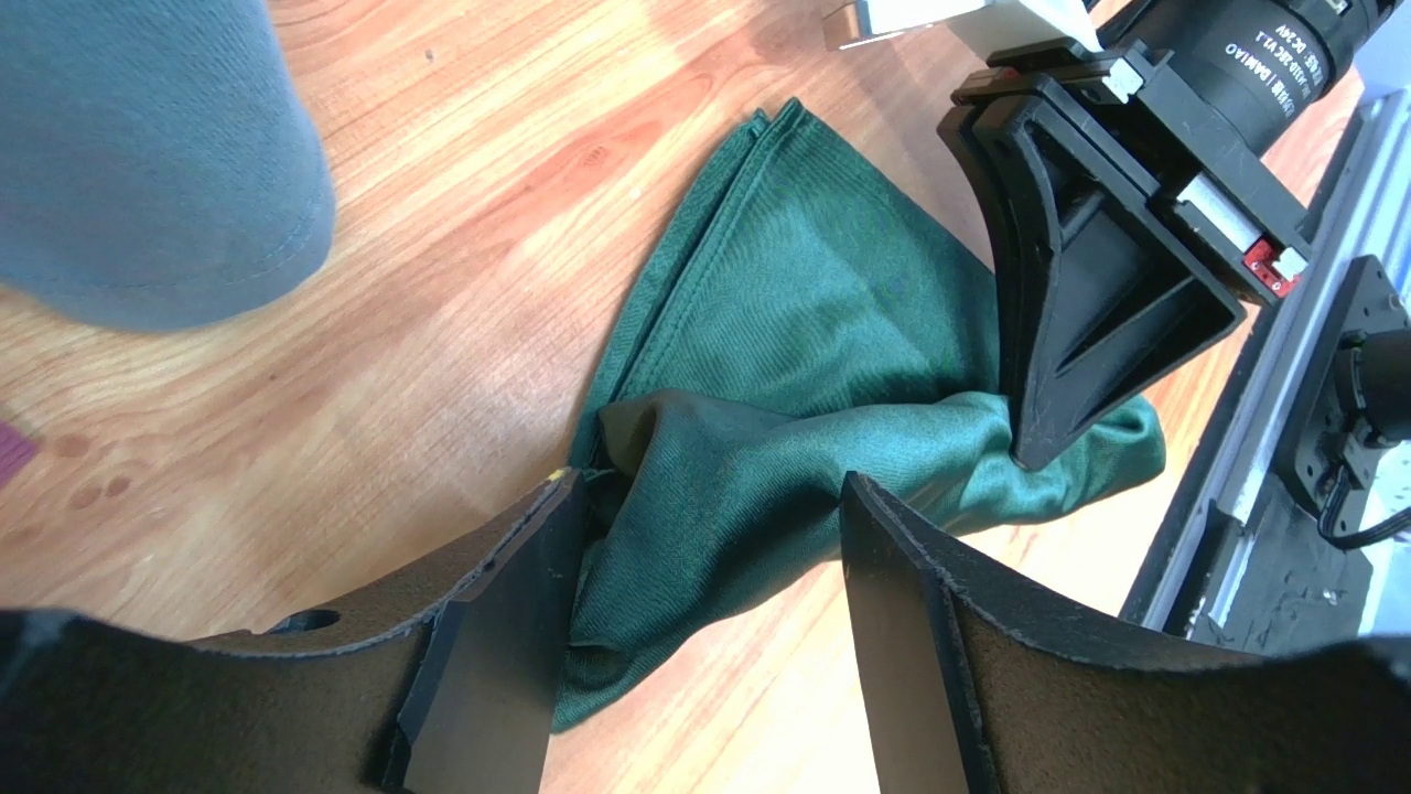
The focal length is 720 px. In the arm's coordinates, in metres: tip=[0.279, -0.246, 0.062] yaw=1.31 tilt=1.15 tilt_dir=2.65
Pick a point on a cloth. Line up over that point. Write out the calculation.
Cloth: pixel (800, 365)
Where the gripper would land: (670, 501)
Gap right in the image ≈ 0.059 m
Gap up in the image ≈ 0.049 m
Image right, in the arm's axes = (cos(yaw), sin(yaw)) = (cos(1.31), sin(1.31)) = (0.258, 0.966)
Image up, in the arm's axes = (-sin(yaw), cos(yaw)) = (-0.966, 0.258)
Move = gap right · image right + gap up · image up = 0.059 · (0.258, 0.966) + 0.049 · (-0.966, 0.258) = (-0.032, 0.070) m
Goal = tip + move = (0.279, -0.246) + (-0.032, 0.070) = (0.247, -0.176) m
Length of the move = √((-0.032)² + 0.070²) = 0.077 m
Lined up to begin with (within 0.02 m)? 0.077 ≥ 0.02, so no
